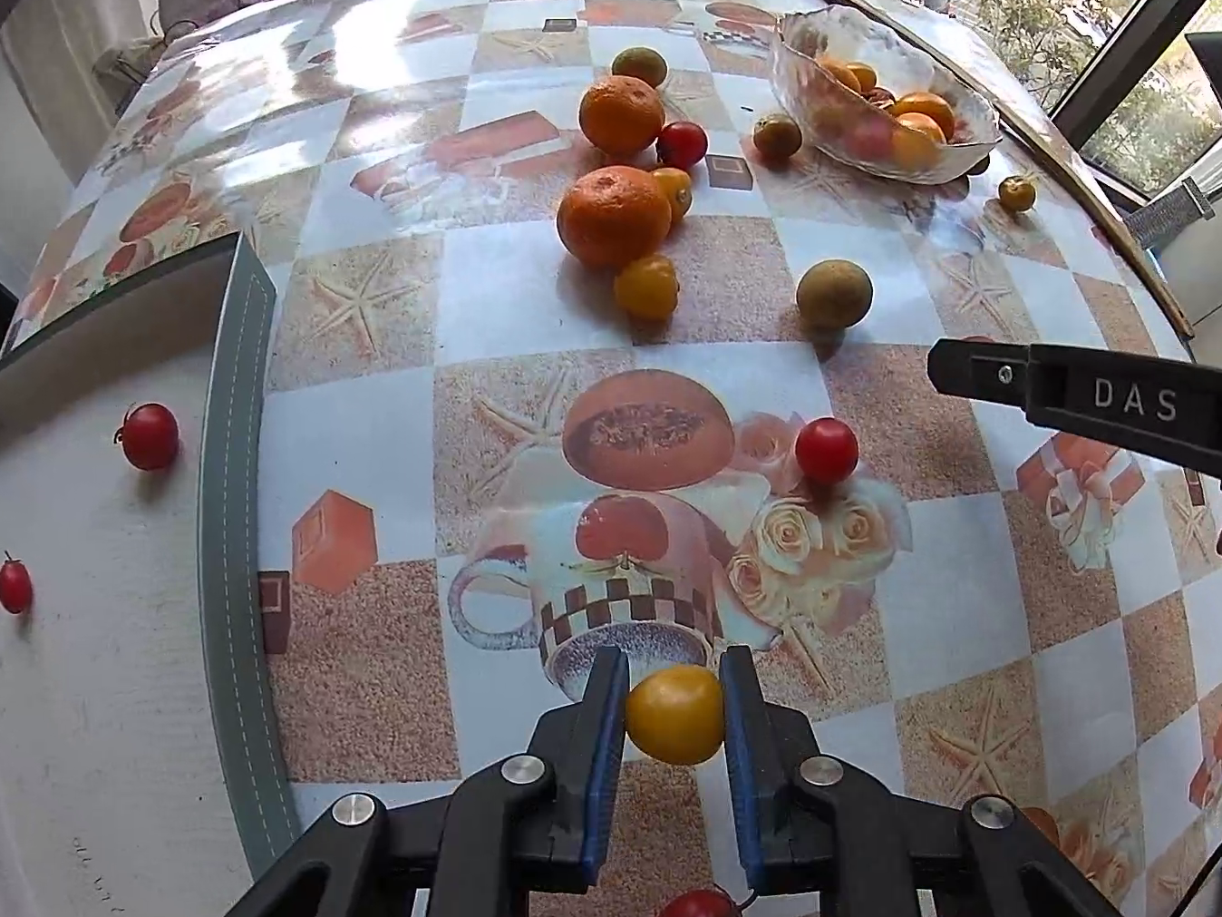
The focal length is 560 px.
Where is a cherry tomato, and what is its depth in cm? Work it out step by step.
Position in the image: (828, 450)
Edge pixels: (816, 419), (837, 482)
Apparent span = sqrt((837 - 816)^2 + (482 - 419)^2) = 66 px
True span: about 2.0 cm
Depth = focal length * true span / apparent span = 560 * 2.0 / 66 = 17.0 cm
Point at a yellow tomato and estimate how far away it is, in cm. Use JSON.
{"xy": [676, 707], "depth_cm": 10.6}
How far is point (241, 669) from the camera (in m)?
0.11
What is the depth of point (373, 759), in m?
0.13
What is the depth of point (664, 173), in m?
0.18
